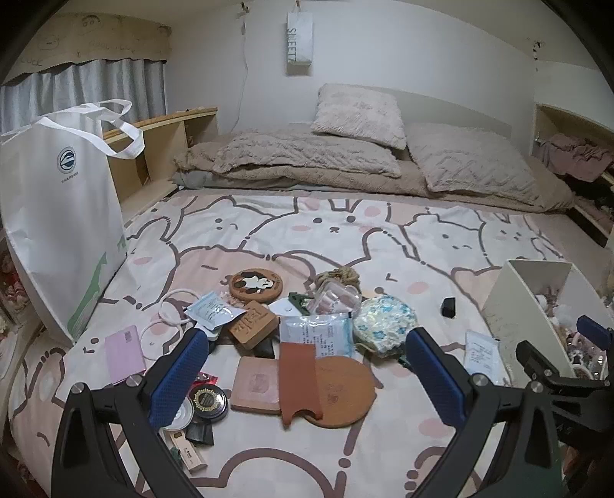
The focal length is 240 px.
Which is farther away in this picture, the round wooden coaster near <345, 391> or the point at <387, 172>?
The point at <387, 172>.
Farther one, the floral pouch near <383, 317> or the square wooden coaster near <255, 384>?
The floral pouch.
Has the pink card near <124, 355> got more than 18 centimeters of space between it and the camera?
Yes.
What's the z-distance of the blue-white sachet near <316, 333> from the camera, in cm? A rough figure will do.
30 centimeters.
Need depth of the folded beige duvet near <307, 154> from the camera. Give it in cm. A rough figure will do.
75 centimeters.
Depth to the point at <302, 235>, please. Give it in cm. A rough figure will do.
56 centimeters.
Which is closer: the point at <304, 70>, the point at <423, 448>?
The point at <423, 448>.
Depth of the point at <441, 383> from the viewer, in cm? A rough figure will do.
7 centimeters.
